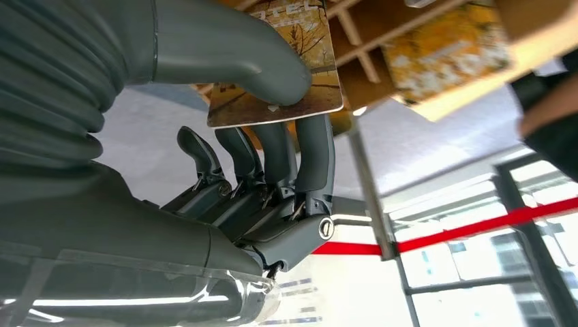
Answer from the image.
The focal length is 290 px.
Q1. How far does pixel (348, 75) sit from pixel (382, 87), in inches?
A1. 1.1 inches

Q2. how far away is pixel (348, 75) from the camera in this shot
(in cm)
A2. 19.3 centimeters

